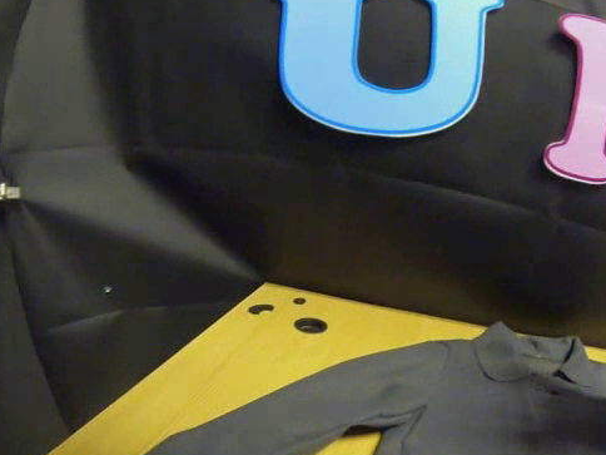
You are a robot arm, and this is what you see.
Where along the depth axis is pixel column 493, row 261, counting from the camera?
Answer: ~23.5 inches.
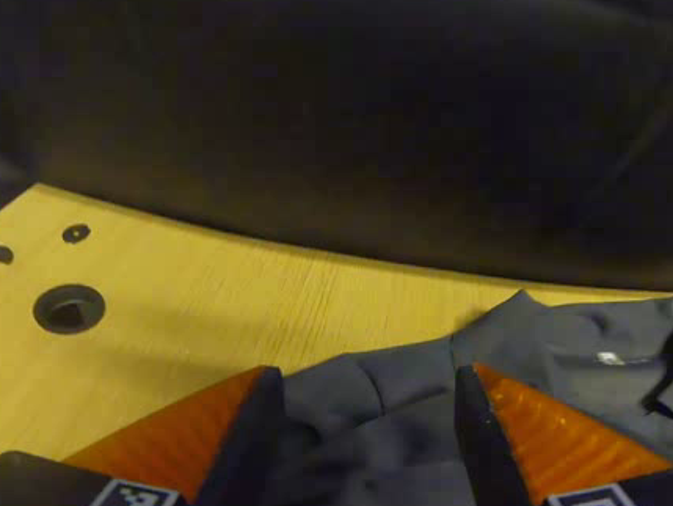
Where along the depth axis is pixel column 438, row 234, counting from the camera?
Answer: ~13.4 inches.
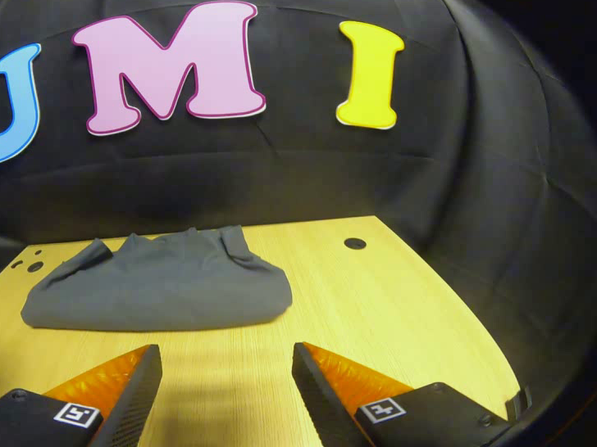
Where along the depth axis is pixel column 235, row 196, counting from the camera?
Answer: ~24.0 inches.
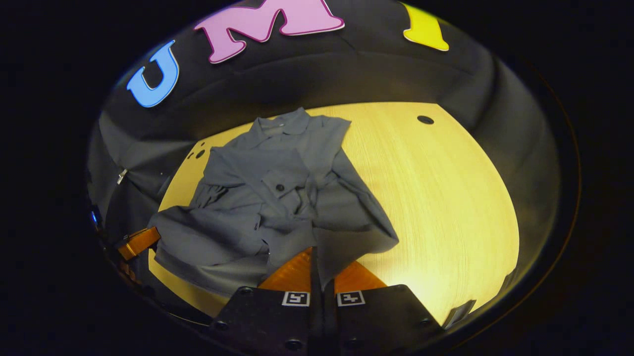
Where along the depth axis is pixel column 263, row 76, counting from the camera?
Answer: ~13.7 inches.
